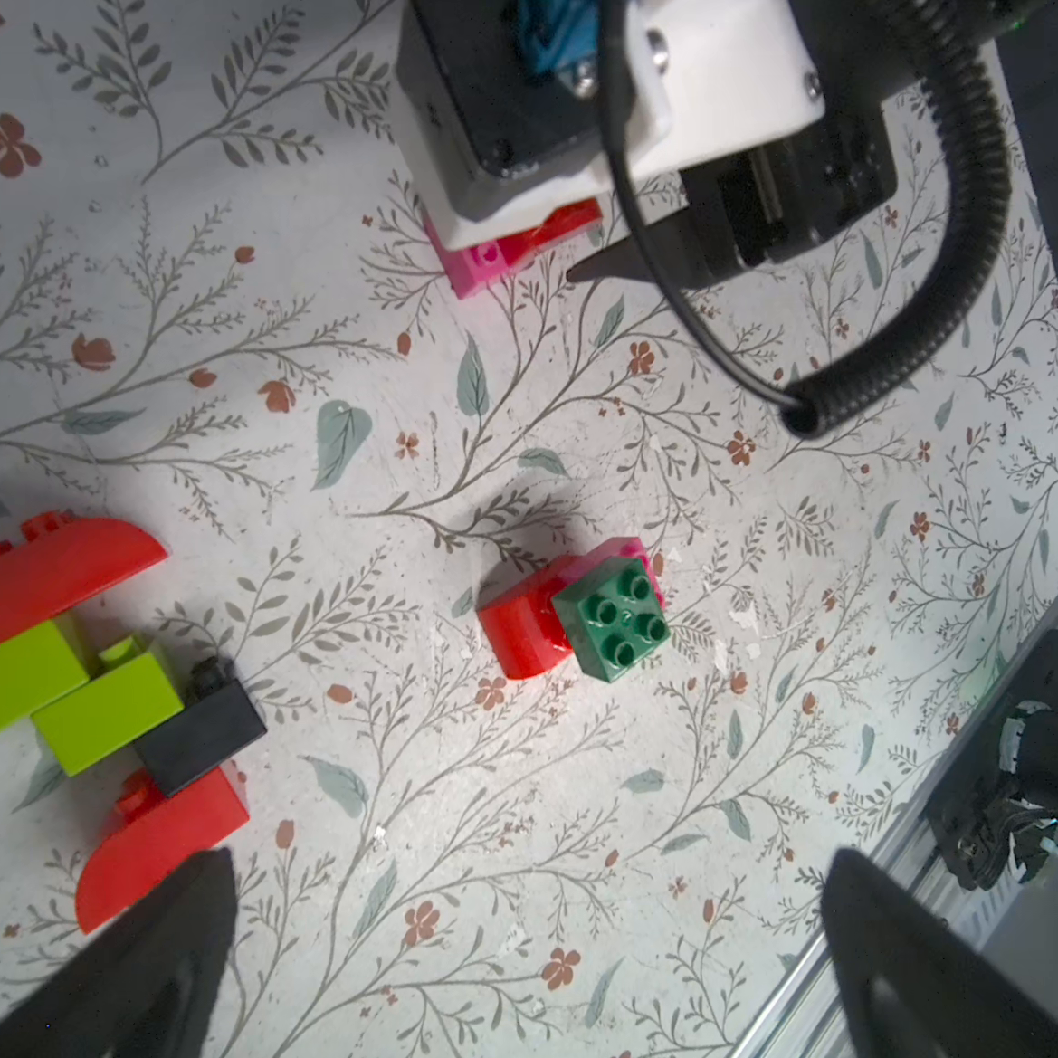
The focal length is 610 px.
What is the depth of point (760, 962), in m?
0.33
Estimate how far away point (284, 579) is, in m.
0.22
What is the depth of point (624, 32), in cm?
10.4
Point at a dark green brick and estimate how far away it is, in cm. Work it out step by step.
Position in the image: (609, 609)
Edges: (569, 640), (658, 597)
Size in pixels = √((658 − 569)² + (640 − 597)²) = 99 px
True size ≈ 3.6 cm
Distance = focal length × true size / size in pixels = 610 × 3.6 / 99 = 22.2 cm
